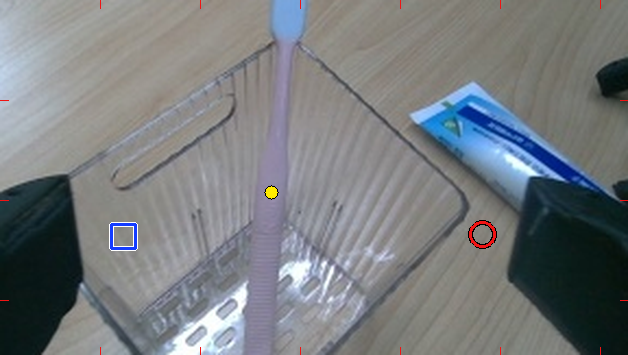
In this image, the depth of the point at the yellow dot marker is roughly 18.5 centimeters.
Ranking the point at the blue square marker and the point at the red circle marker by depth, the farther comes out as the point at the red circle marker.
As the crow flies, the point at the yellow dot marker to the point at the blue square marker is 5.9 centimeters.
